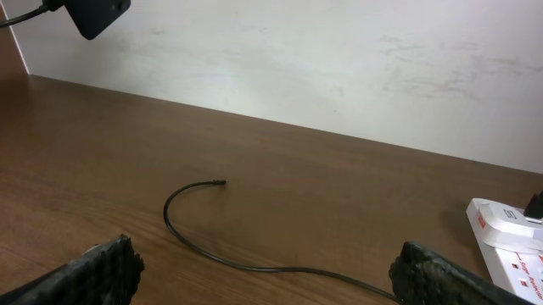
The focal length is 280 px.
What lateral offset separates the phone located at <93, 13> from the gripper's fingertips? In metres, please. Left by 0.196 m
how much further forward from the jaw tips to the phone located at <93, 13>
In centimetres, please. 26.5 cm
